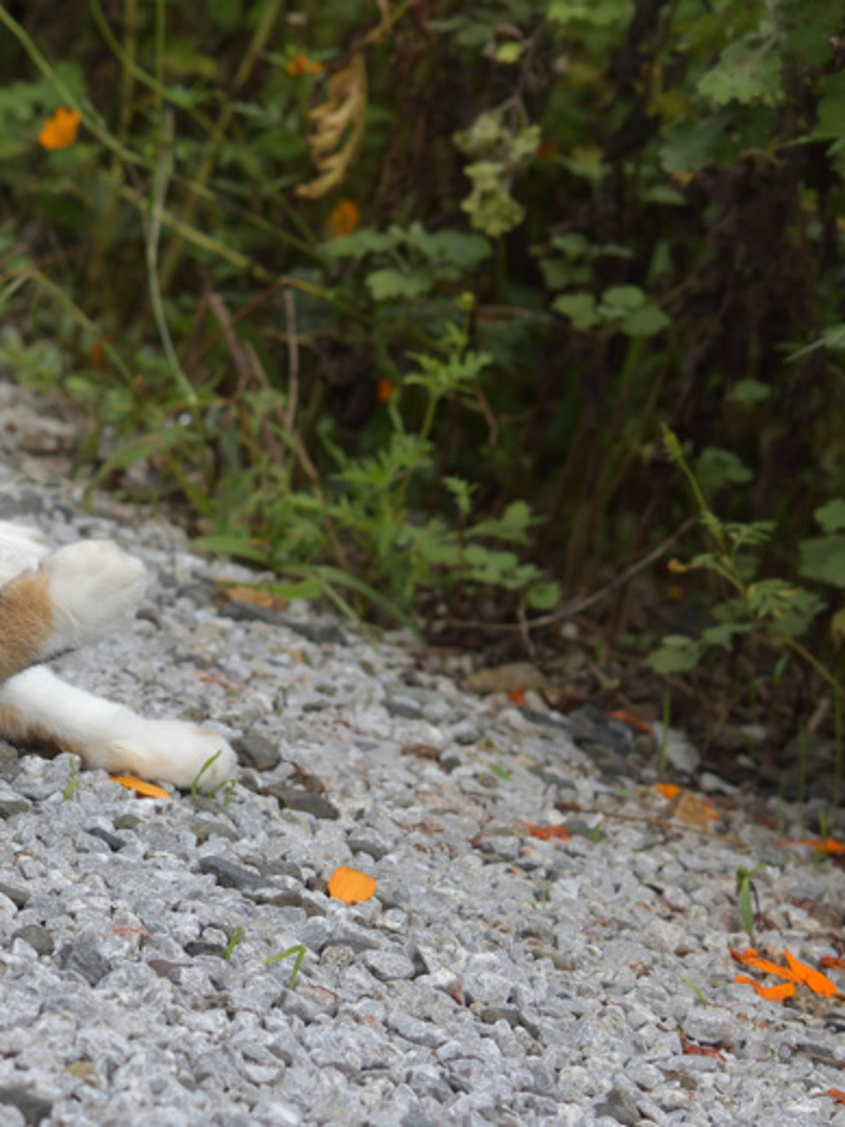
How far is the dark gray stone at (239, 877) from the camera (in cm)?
307.6
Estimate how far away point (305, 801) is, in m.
3.47
